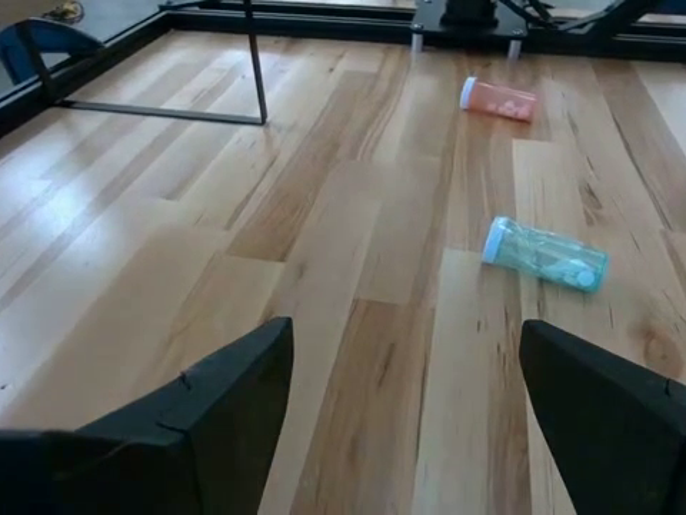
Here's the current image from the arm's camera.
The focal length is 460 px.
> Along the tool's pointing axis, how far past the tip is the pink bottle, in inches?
~12 in.
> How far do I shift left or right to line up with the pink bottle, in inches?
Right by 4 in.
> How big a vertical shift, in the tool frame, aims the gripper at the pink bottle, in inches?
Up by 2 in.
